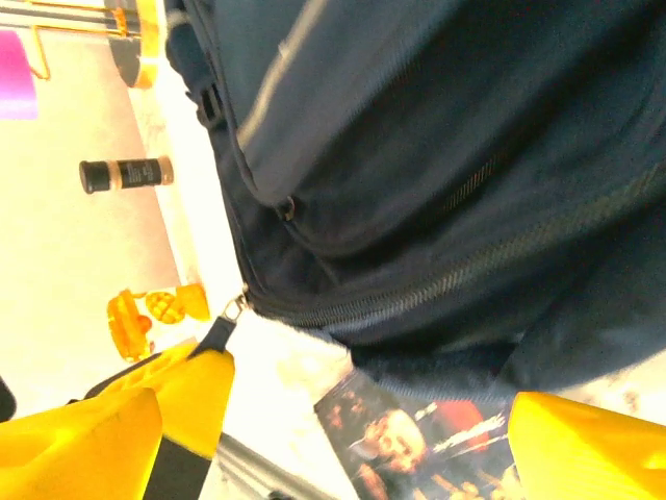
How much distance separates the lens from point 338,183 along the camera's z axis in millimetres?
165

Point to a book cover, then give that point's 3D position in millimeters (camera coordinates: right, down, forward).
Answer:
[417, 448], at (56, 129, 270)

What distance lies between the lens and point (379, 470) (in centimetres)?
31.2

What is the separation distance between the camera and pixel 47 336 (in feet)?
1.91

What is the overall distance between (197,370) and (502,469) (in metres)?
0.17

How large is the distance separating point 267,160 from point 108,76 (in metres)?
0.64

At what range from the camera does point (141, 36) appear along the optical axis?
1.562 ft

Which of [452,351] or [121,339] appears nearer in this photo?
[452,351]

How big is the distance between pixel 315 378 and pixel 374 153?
28.0cm

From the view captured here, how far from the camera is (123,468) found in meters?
0.08

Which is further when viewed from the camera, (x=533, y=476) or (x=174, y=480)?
(x=174, y=480)

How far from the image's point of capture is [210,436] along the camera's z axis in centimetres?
16.3

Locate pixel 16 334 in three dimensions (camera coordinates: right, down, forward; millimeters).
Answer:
(-438, 113, 560)

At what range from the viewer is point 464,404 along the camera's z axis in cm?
22.8

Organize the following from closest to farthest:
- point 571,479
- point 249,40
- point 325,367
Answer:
point 571,479, point 249,40, point 325,367

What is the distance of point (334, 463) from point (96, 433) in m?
0.37

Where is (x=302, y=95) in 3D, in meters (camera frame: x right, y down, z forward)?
(-0.012, -0.064, 0.164)

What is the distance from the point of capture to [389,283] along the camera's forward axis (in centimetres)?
11.8
